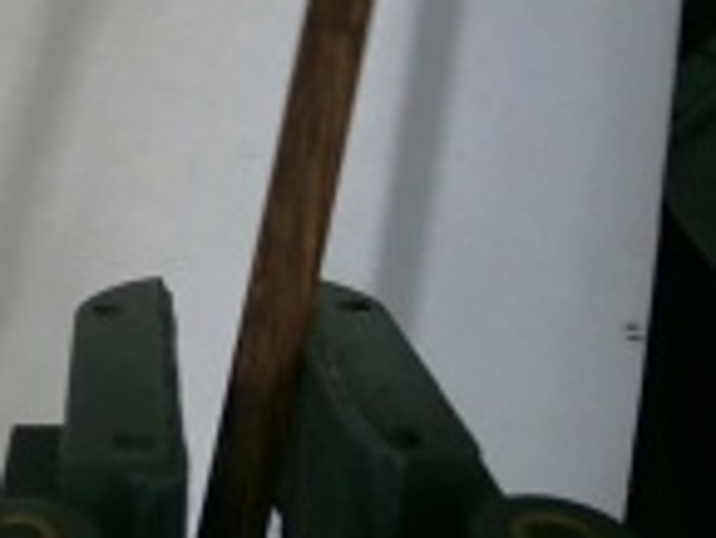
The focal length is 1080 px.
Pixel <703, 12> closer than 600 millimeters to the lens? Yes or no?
yes
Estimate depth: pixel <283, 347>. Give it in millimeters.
90
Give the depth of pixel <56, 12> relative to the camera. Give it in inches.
6.4
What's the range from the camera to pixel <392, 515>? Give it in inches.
3.0
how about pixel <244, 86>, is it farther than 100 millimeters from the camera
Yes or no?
yes
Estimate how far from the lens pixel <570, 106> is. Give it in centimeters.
17.6
